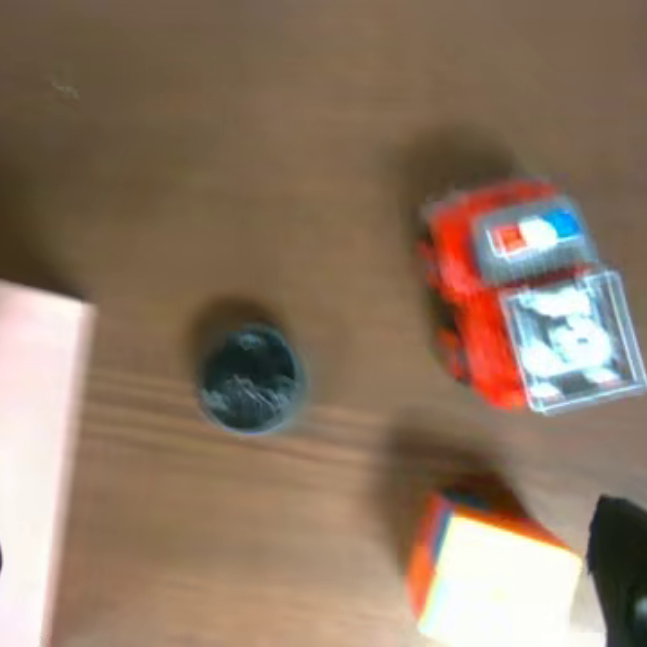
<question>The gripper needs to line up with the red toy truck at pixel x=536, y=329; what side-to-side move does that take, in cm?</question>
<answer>Right: 9.3 cm.</answer>
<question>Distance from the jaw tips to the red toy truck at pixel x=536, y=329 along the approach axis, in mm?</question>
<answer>119 mm.</answer>
